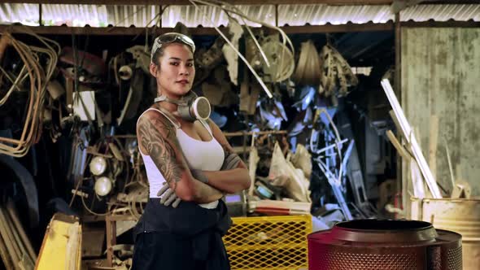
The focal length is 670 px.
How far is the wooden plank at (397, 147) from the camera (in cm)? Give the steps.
Edges: (386, 130), (410, 160)
Physical size ≈ 34.3 cm
Size in the image = √((410 − 386)² + (160 − 130)²) = 38 px
Distance = focal length × physical size / size in the image = 670 × 34.3 / 38 = 604.8 cm
